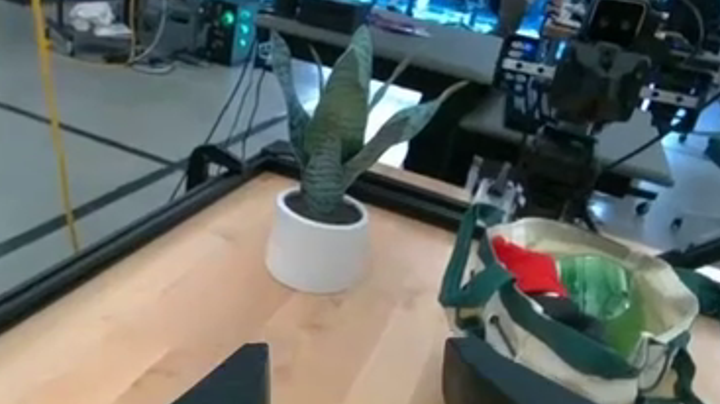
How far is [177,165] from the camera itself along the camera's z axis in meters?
2.973

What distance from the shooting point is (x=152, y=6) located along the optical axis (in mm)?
4659

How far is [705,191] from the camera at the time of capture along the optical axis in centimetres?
383.6

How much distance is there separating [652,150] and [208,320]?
898 mm

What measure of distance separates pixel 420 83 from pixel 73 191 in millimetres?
1865

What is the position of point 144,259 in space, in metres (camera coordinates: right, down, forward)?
(-0.212, 0.057, 0.602)

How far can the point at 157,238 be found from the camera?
2.113ft

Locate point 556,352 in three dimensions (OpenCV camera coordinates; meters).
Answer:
(0.112, 0.087, 0.373)

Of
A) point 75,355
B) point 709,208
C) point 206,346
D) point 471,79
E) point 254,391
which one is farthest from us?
point 709,208

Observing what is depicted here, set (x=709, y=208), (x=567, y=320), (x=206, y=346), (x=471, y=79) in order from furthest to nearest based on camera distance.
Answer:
(x=709, y=208)
(x=471, y=79)
(x=206, y=346)
(x=567, y=320)

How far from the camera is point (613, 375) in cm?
36.6

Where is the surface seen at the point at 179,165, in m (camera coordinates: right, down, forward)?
(-0.866, -0.171, 2.980)

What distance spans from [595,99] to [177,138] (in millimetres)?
2984

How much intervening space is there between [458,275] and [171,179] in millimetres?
2534

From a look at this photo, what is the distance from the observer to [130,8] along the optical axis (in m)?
4.471

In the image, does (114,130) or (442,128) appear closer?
(442,128)

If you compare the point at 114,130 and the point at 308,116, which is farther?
the point at 114,130

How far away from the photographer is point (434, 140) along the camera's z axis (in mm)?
1175

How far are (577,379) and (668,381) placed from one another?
7.2cm

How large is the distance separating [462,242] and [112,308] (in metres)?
0.294

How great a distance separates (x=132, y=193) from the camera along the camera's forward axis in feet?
8.538

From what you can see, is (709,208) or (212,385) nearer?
(212,385)

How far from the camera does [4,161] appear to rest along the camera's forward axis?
8.503 ft
